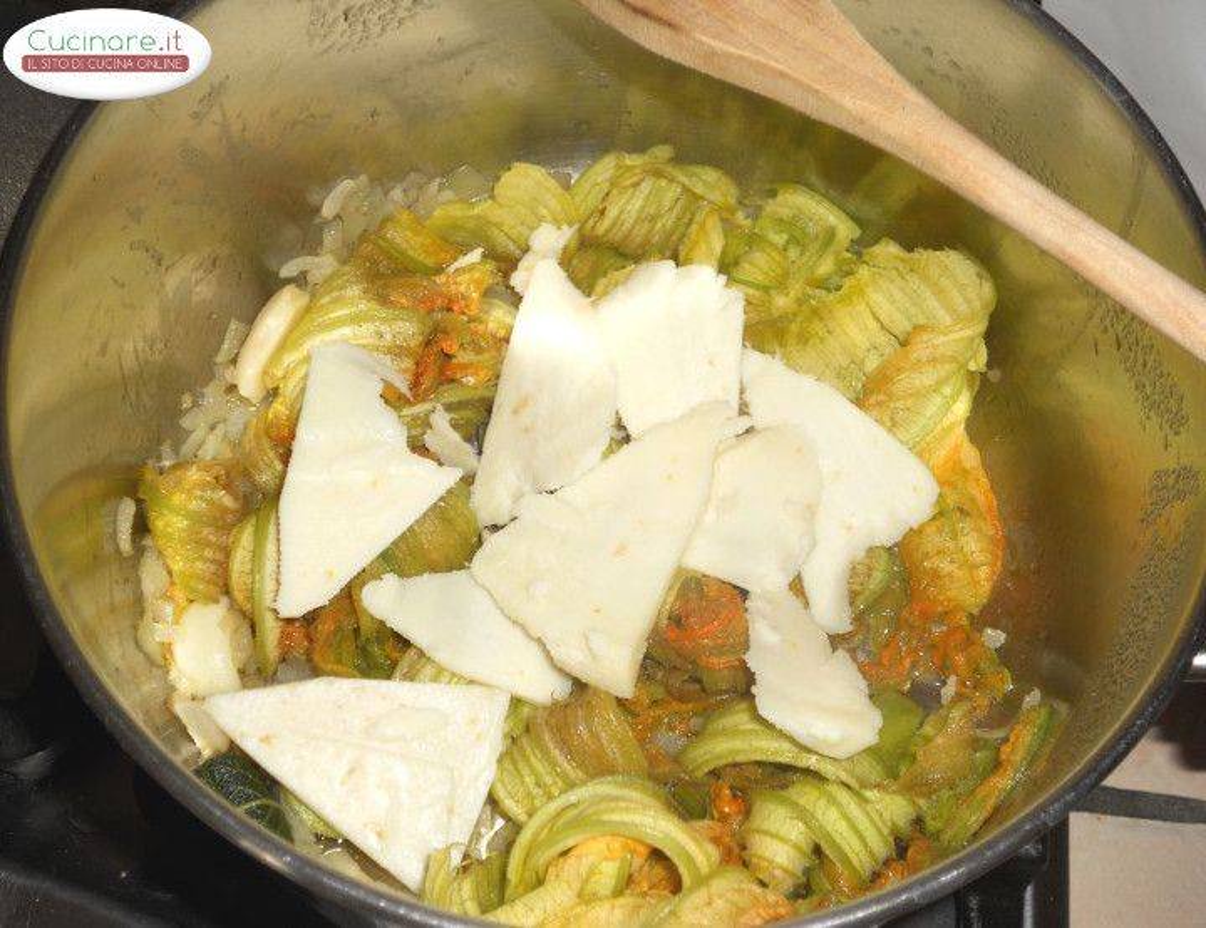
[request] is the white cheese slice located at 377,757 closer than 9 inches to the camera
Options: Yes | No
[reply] No
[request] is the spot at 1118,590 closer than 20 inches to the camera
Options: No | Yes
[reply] Yes
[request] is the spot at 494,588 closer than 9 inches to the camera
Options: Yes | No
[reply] No
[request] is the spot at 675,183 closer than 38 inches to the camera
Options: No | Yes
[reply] Yes
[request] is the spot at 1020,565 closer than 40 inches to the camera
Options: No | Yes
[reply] Yes
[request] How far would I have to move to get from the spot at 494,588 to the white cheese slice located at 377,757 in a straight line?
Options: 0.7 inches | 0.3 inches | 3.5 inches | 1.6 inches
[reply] 1.6 inches
